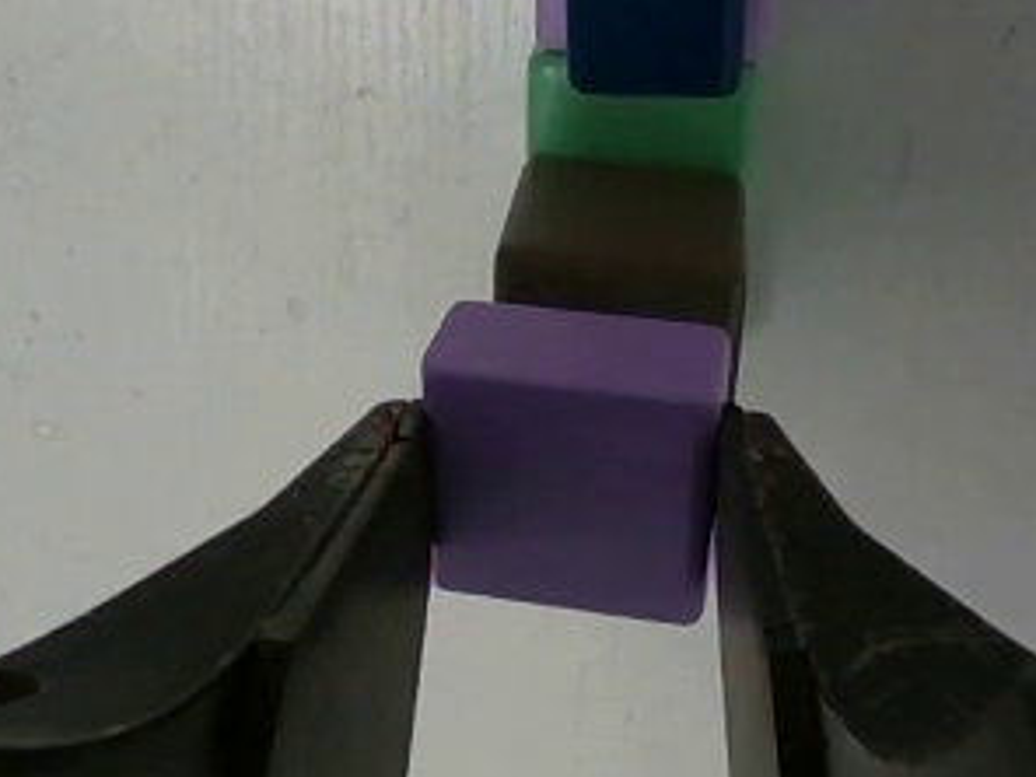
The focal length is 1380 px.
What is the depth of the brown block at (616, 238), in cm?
16.0
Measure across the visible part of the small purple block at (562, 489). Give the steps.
Actual size ≈ 3.2 cm
Edges: (550, 604), (583, 312)
Apparent size = sqrt((583 - 550)^2 + (604 - 312)^2) = 294 px
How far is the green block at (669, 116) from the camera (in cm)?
18.1
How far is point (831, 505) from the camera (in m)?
0.112
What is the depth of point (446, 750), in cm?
27.5
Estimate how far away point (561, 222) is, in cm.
16.2
